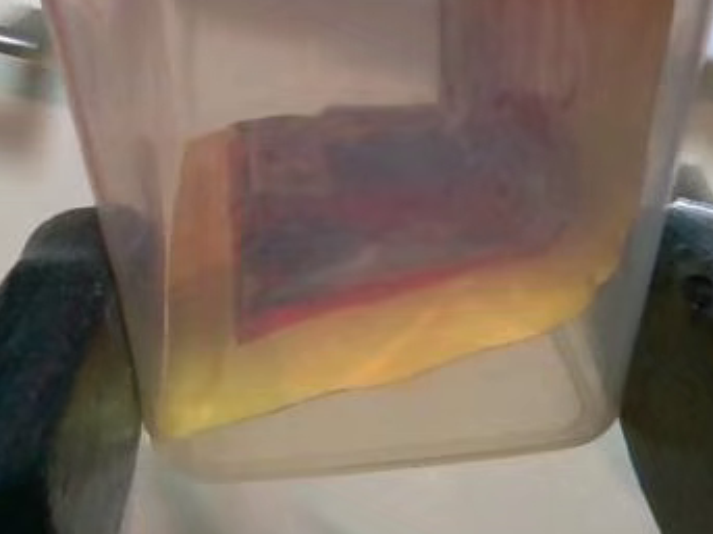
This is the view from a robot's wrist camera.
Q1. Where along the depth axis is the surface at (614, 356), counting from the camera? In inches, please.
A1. Approximately 3.4in.

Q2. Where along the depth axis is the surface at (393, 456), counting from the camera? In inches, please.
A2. Approximately 4.0in.

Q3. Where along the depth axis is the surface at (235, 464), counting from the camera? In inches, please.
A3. Approximately 3.8in.

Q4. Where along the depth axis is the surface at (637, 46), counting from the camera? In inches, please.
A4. Approximately 2.8in.

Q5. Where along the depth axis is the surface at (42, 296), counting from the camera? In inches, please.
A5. Approximately 2.8in.

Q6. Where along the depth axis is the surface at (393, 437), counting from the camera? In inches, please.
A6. Approximately 3.9in.

